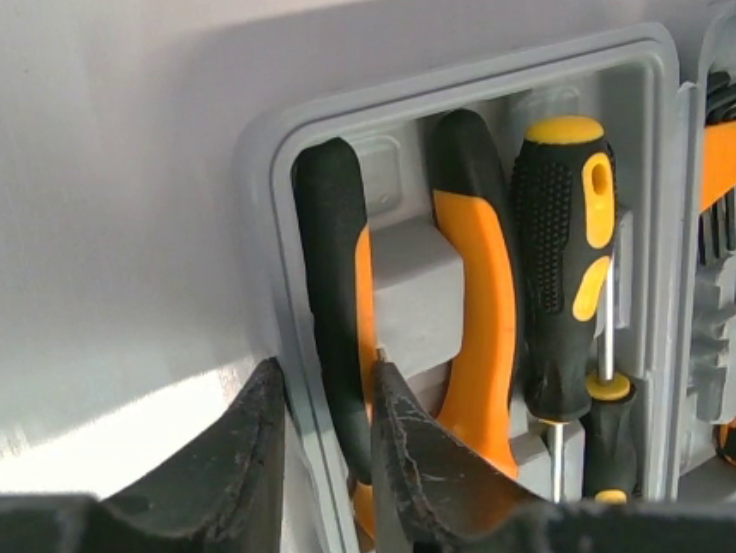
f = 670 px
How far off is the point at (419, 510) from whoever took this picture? 71 mm
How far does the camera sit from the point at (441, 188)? 155 mm
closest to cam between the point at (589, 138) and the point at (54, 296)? The point at (54, 296)
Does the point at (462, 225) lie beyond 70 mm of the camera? Yes
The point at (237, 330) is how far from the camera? 153 mm
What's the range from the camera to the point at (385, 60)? 154 mm
